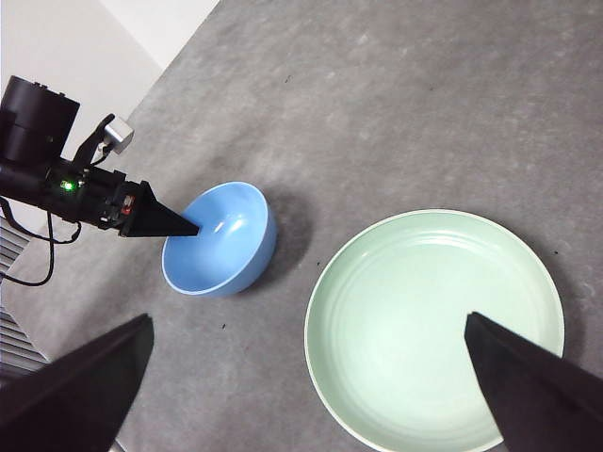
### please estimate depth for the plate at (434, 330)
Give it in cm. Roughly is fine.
I'd estimate 35cm.

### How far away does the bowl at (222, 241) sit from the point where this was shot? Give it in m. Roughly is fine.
Approximately 0.50m.

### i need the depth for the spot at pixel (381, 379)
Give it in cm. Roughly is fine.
It's about 35cm away.

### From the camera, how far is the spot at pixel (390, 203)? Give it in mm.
The spot at pixel (390, 203) sits about 433mm away.

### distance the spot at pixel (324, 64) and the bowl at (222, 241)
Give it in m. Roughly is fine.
roughly 0.30m

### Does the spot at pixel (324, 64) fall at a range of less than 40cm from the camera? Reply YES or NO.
NO

